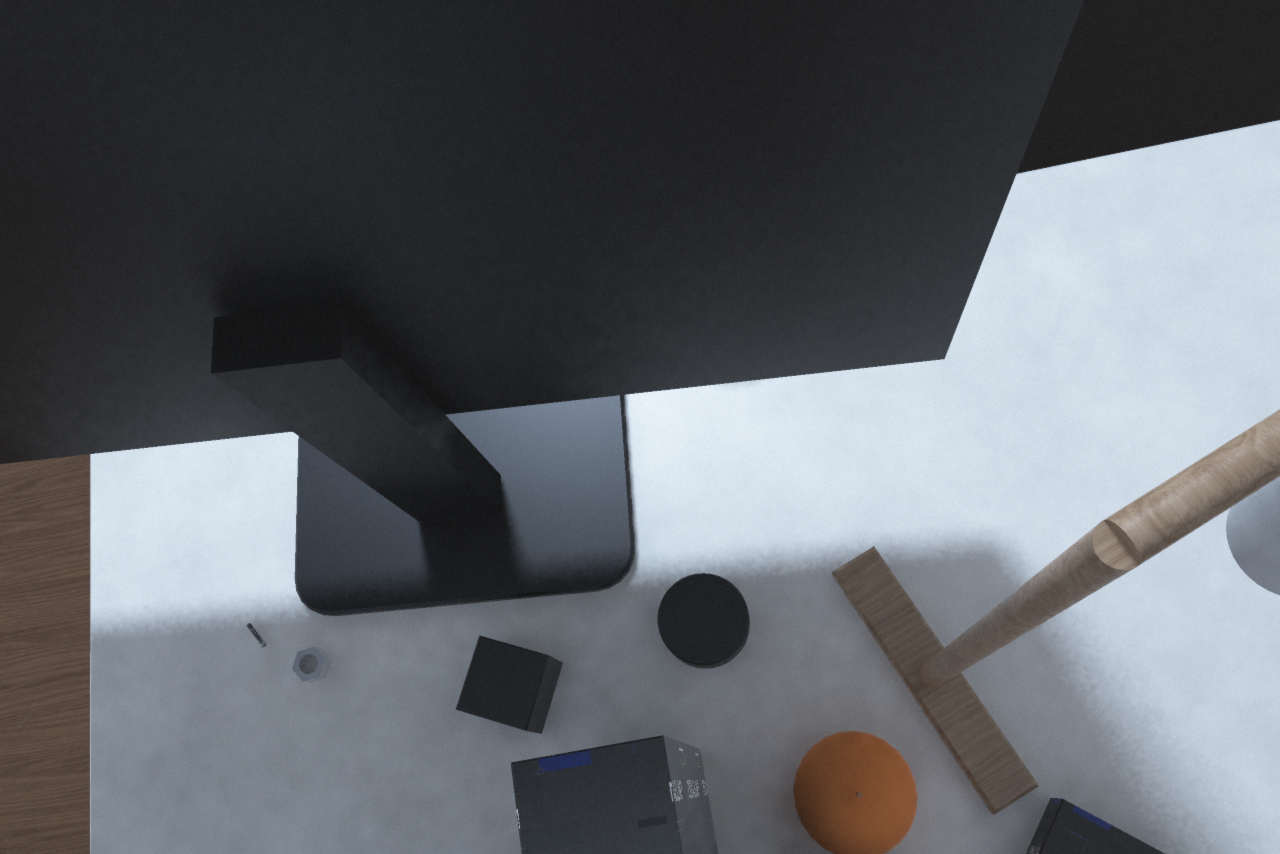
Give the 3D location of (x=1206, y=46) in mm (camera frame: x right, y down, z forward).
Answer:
(529, -355, 1023)

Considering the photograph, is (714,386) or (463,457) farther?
(714,386)

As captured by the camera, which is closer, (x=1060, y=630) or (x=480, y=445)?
(x=1060, y=630)

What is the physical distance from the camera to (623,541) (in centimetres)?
68.1

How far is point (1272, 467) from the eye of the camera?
0.277m

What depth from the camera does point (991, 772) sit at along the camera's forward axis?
2.012ft

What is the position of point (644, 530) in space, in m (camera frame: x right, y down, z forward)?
(0.003, 0.065, 0.692)

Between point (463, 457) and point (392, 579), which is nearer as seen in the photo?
point (463, 457)

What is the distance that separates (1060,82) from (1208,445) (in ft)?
1.667

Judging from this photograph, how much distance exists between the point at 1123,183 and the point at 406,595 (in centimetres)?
53.8

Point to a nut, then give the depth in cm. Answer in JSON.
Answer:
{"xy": [303, 660], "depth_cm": 68.7}

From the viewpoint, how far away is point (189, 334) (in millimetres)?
472

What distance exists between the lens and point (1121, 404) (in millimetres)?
679

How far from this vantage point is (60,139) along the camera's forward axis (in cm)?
33.3

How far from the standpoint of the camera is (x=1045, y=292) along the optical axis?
70.8cm

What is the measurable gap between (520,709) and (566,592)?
0.083 metres

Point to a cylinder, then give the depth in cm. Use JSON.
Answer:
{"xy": [703, 620], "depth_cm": 64.8}

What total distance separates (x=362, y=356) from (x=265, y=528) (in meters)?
0.303

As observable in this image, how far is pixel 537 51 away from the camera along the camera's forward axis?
310 millimetres
